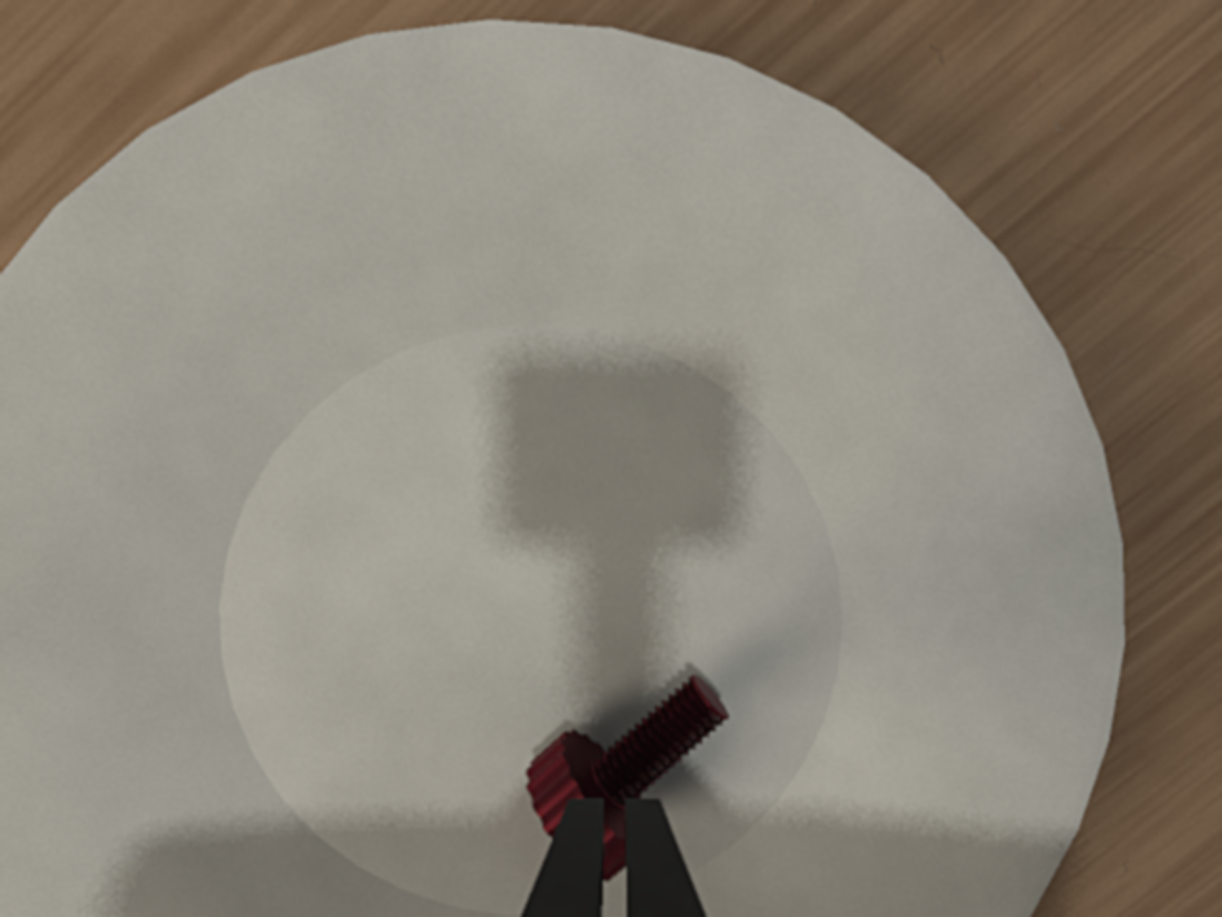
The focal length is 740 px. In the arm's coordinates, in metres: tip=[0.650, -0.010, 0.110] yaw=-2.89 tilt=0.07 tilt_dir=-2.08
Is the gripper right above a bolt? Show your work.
Bolt: pixel (621, 765)
Spot straight below the gripper: (605, 696)
Gap right in the image ≈ 0.003 m
Gap up in the image ≈ -0.007 m
Image right, in the arm's axes = (cos(yaw), sin(yaw)) = (cos(-2.89), sin(-2.89)) = (-0.969, -0.249)
Image up, in the arm's axes = (-sin(yaw), cos(yaw)) = (0.249, -0.969)
Move = gap right × image right + gap up × image up = 0.003 × (-0.969, -0.249) + (-0.007) × (0.249, -0.969) = (-0.005, 0.006) m
Goal = tip + move = (0.650, -0.010) + (-0.005, 0.006) = (0.645, -0.004) m
Distance to move = √((-0.005)² + 0.006²) = 0.008 m
Lined up (within 0.02 m)? 0.008 < 0.02, so yes
